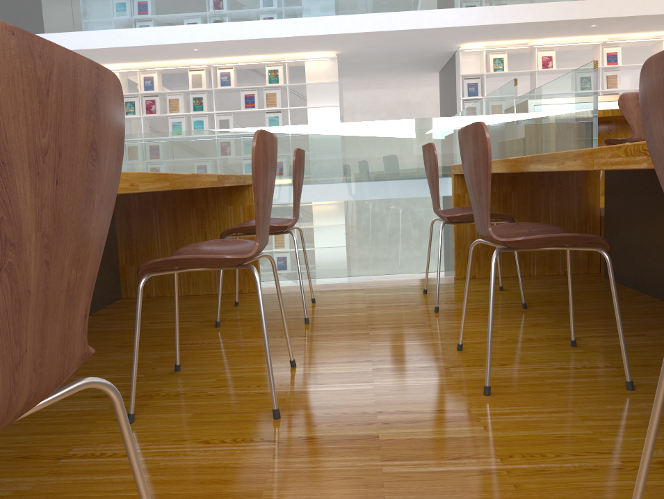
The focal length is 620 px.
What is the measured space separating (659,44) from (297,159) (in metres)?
8.41

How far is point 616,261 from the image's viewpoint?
9.76 ft

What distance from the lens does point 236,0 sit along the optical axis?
7.76 m

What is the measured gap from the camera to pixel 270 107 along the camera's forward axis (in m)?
8.94

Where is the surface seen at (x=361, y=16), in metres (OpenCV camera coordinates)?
(0.37, -2.87, 7.63)

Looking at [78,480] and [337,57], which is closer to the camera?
[78,480]

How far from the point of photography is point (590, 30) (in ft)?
26.9

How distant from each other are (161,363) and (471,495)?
121cm

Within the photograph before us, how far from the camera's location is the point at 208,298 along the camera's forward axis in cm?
308

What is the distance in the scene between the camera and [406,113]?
13.0 m

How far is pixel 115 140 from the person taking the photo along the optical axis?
2.18ft

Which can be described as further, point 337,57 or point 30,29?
point 337,57

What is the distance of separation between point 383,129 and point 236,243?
6.32 meters

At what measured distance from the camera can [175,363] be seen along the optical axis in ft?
6.25

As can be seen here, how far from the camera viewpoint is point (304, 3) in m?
7.74

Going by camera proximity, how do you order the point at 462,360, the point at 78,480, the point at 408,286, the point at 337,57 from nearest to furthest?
1. the point at 78,480
2. the point at 462,360
3. the point at 408,286
4. the point at 337,57

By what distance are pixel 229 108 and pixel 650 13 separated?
679 centimetres

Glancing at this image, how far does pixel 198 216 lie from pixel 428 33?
225 inches

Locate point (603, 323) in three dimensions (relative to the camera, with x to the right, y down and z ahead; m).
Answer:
(0.98, 0.27, 2.22)

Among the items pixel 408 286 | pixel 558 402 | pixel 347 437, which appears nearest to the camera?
pixel 347 437

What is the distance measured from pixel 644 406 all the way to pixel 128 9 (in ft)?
26.1

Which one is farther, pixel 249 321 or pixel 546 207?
pixel 546 207

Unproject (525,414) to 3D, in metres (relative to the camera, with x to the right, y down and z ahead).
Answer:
(0.45, 0.38, 1.44)
